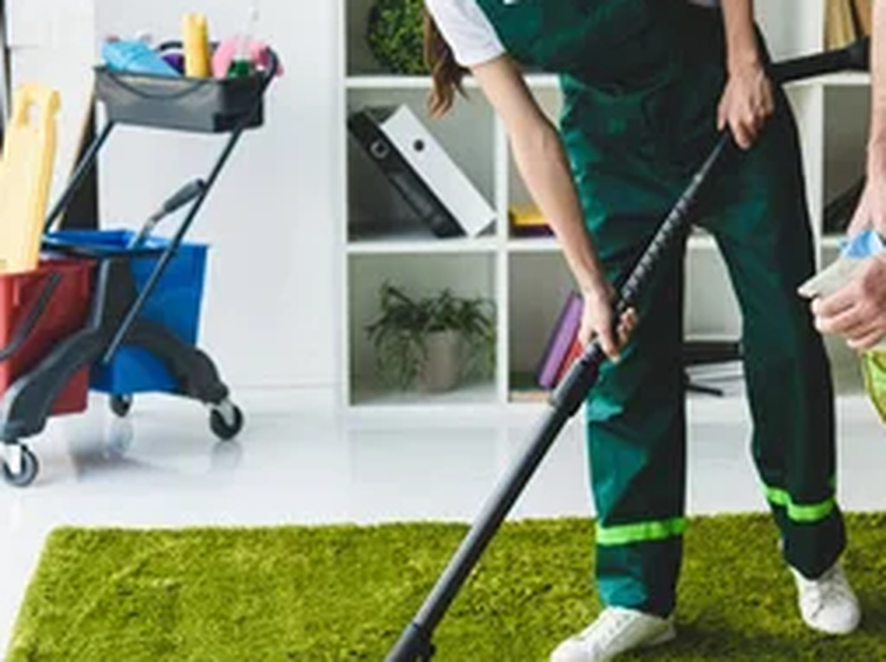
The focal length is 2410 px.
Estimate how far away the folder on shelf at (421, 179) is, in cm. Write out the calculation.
Edges: (367, 107), (474, 237)
True size ≈ 35.7 cm
Apparent size = √((474 - 367)² + (237 - 107)²) = 168 px
Distance from the camera = focal length × true size / apparent size = 2410 × 35.7 / 168 = 512.1 cm
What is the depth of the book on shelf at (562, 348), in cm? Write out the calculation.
Edges: (578, 293), (544, 392)
True size ≈ 22.3 cm
Apparent size = √((578 - 544)² + (392 - 293)²) = 105 px
Distance from the camera = focal length × true size / apparent size = 2410 × 22.3 / 105 = 511.8 cm
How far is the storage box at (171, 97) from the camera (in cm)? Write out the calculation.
Edges: (95, 99), (265, 105)
True size ≈ 32.7 cm
Apparent size = √((265 - 95)² + (105 - 99)²) = 170 px
Distance from the camera = focal length × true size / apparent size = 2410 × 32.7 / 170 = 463.6 cm
